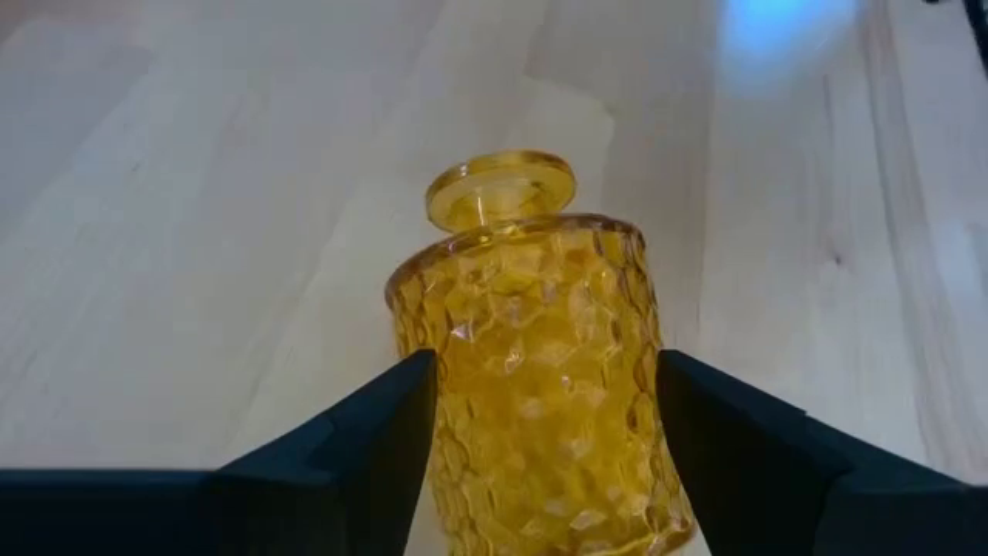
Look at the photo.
the yellow vase at (522, 295) offset left or right	left 5 mm
estimated depth of the yellow vase at (522, 295)	105 mm
gripper line to the yellow vase at (522, 295), vertical (wrist cam)	up 17 mm
